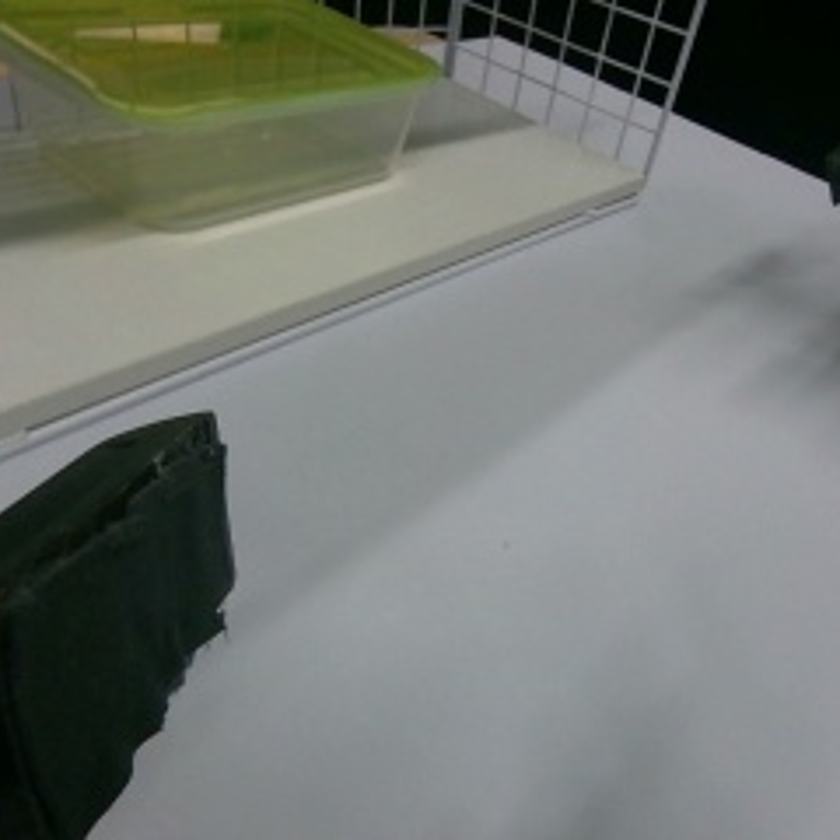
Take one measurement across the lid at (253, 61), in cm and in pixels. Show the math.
True size ≈ 15.2 cm
Edges: (12, 61), (432, 61)
Size in the image = 432 - 12 = 420 px
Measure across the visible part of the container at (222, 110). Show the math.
True size ≈ 14.8 cm
Edges: (22, 115), (411, 115)
Size in the image = 411 - 22 = 389 px
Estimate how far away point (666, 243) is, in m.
0.399
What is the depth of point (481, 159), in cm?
39.2
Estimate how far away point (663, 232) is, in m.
0.408
